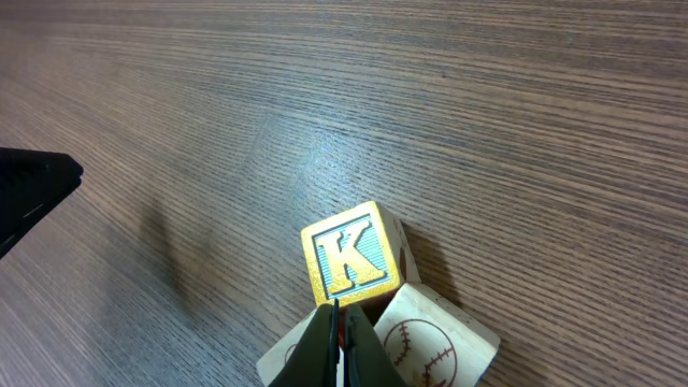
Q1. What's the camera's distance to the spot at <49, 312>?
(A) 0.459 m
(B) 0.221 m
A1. (B) 0.221 m

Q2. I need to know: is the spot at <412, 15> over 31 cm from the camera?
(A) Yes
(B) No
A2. (B) No

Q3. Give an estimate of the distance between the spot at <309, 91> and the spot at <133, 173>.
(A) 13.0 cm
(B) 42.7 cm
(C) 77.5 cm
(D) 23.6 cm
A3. (A) 13.0 cm

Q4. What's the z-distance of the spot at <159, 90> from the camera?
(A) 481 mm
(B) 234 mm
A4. (B) 234 mm

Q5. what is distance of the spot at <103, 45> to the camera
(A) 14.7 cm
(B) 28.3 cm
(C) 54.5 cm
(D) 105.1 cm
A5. (B) 28.3 cm

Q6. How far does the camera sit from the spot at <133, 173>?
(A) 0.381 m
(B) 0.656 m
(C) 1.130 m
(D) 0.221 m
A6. (D) 0.221 m

